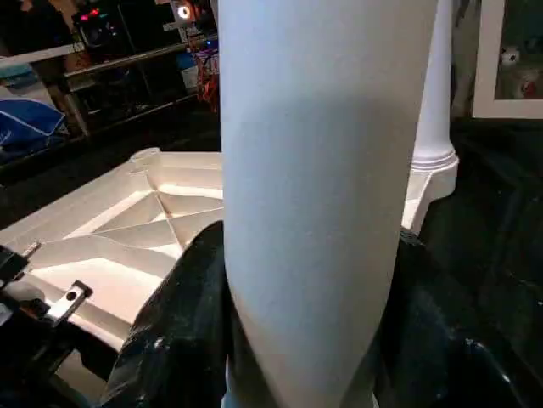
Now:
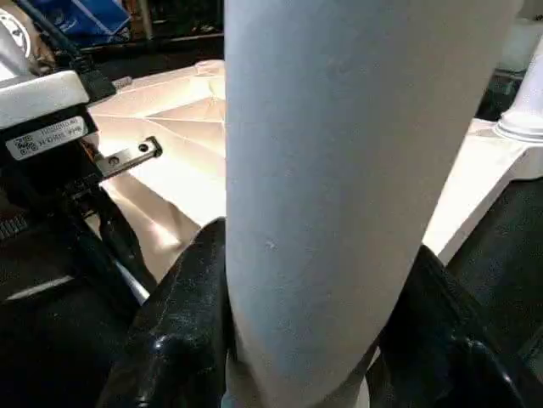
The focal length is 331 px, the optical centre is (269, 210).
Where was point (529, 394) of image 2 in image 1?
on the gripper
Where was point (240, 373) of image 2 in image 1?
on the gripper
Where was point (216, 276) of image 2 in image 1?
on the gripper
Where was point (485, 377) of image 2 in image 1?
on the gripper
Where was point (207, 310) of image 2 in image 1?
on the gripper
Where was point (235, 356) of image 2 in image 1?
on the gripper
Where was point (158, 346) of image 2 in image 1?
on the gripper
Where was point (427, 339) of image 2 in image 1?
on the gripper
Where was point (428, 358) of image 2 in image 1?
on the gripper
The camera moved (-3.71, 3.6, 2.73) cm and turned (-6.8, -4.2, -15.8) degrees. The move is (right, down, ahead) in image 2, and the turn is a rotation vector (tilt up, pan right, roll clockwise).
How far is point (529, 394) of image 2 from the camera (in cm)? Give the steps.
Match in image 1: it moves with the camera, so can't triangulate
Depth ≈ 5.1 cm
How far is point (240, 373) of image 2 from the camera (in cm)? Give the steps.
Match in image 1: it moves with the camera, so can't triangulate
Depth ≈ 7.7 cm
